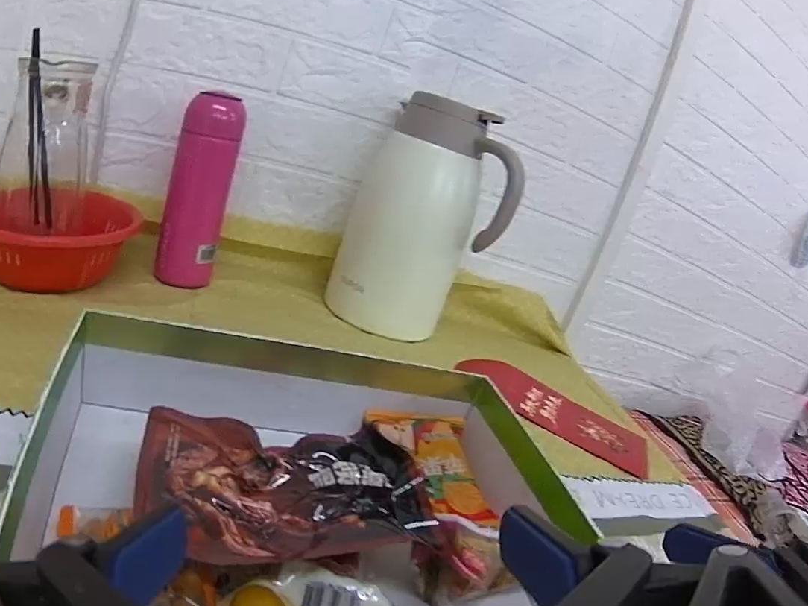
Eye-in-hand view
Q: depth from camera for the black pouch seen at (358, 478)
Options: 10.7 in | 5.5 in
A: 10.7 in
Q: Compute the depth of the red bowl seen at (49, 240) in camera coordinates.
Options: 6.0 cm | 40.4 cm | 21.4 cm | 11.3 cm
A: 40.4 cm
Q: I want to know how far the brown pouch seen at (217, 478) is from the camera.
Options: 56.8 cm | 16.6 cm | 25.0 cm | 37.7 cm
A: 25.0 cm
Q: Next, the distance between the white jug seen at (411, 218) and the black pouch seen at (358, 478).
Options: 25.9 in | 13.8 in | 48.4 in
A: 13.8 in
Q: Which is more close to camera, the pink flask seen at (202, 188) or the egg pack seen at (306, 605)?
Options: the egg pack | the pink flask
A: the egg pack
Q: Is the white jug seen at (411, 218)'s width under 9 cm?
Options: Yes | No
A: No
